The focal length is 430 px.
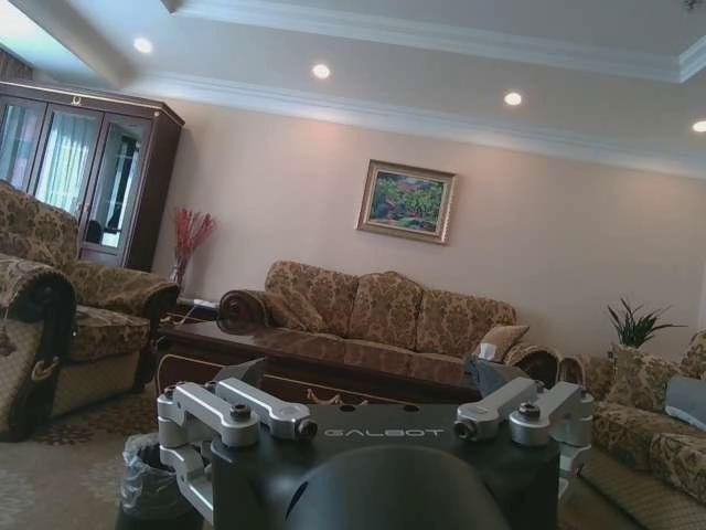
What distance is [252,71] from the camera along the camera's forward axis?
3.712 meters

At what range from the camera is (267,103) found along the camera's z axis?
13.061 feet

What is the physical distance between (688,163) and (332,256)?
318.0 centimetres

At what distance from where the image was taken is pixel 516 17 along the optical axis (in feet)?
8.657

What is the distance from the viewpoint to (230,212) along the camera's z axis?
393.0cm

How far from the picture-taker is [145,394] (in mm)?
2440

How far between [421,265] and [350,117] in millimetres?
1491

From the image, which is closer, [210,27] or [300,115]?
[210,27]

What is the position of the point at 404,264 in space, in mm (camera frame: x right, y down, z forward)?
(504, -32, 3782)

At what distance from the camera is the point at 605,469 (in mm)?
2084

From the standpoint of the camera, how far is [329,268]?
3825 millimetres

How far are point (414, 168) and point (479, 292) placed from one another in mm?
1222

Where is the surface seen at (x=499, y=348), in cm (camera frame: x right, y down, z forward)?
(100.1, 52.7, 282.4)

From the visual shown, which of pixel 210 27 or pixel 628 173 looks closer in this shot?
pixel 210 27

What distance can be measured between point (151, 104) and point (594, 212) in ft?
12.678

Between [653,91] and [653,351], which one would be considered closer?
[653,91]

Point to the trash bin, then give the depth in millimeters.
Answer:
[150, 486], 1022 millimeters

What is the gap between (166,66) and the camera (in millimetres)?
3924
